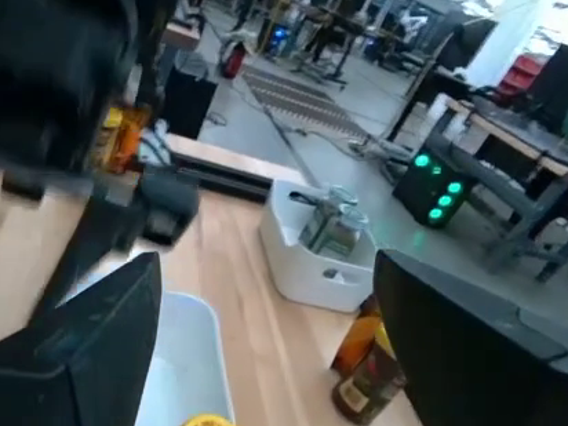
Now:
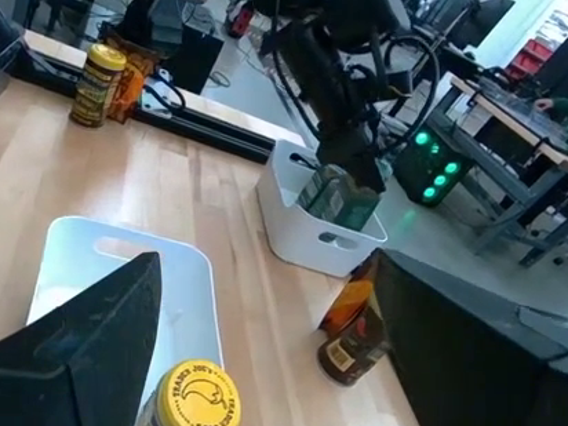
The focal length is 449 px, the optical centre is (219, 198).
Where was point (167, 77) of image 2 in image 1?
[163, 127]
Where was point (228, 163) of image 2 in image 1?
[227, 206]
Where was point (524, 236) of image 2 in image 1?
[537, 250]
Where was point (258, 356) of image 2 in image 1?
[270, 402]
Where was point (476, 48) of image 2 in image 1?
[465, 69]
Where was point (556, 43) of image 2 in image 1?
[545, 57]
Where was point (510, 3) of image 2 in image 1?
[493, 24]
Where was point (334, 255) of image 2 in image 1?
[339, 291]
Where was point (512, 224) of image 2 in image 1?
[523, 239]
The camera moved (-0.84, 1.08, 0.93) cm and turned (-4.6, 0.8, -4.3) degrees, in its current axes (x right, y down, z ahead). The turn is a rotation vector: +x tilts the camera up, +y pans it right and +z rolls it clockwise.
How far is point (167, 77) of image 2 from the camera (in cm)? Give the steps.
Same point in image 1: (163, 127)
Lens distortion: small
Corrected for the turn = (163, 127) rotated by (4.6, -0.8, 4.3) degrees = (163, 85)
Shift in y = 85 - 77 = 8 px, too small to triangulate
Estimated depth ~ 79.7 cm
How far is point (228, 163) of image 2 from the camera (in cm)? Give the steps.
Same point in image 1: (227, 206)
Lens distortion: small
Corrected for the turn = (227, 206) rotated by (4.6, -0.8, 4.3) degrees = (221, 170)
Shift in x = 221 - 228 = -7 px, too small to triangulate
Estimated depth ~ 73.5 cm
